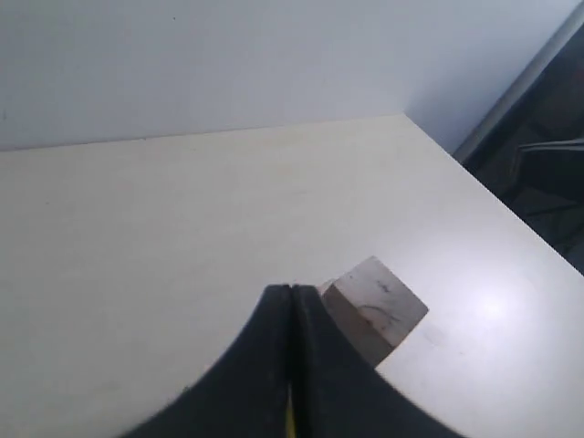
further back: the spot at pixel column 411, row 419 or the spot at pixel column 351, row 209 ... The spot at pixel column 351, row 209.
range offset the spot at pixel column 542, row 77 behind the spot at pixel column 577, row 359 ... 53 cm.
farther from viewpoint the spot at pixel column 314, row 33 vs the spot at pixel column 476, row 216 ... The spot at pixel column 476, row 216.
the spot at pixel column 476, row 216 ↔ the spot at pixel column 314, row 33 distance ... 44 cm.
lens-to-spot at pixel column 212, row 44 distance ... 53 cm.
